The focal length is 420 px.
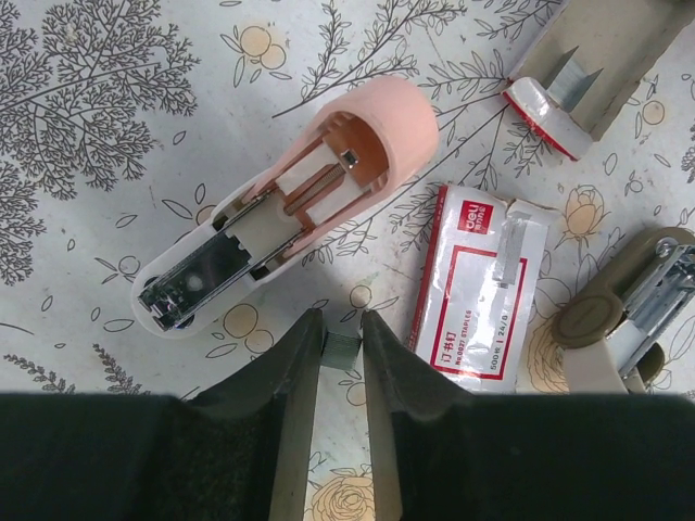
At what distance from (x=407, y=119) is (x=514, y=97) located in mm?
82

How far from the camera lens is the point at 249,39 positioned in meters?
0.139

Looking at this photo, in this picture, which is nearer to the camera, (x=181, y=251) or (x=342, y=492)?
(x=181, y=251)

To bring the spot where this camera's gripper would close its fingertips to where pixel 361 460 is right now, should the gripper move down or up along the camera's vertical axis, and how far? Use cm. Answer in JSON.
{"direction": "down", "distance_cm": 5.5}

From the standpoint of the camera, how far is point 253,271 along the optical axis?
5.37 inches

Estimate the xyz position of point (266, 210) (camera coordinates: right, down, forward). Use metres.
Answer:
(-0.025, -0.017, 0.125)

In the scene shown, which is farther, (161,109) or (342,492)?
(342,492)

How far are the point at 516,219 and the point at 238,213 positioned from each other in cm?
8.9

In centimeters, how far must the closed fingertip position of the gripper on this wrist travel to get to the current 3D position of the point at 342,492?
6.8

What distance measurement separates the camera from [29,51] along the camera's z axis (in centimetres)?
13.2

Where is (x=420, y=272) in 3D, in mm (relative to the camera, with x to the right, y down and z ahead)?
(26, 2, 154)

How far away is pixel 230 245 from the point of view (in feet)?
0.423

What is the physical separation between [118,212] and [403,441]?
13.0 centimetres

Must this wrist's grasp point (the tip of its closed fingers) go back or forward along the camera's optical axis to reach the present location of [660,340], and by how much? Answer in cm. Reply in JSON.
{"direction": "forward", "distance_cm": 2.0}

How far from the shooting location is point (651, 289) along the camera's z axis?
148 mm

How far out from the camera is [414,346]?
0.145m

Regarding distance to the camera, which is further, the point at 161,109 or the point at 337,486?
the point at 337,486

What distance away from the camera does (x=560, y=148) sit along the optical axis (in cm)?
14.9

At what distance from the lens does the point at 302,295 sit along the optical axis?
0.150 metres

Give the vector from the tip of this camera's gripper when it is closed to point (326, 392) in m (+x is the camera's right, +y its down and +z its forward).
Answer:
(-0.005, 0.028, 0.005)

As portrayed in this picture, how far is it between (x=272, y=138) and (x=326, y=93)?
2.4cm

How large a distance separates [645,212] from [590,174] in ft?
0.093

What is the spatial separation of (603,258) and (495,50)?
89 mm

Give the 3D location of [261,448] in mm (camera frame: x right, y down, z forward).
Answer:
(-11, 22, 51)

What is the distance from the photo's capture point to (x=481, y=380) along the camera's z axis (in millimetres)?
144
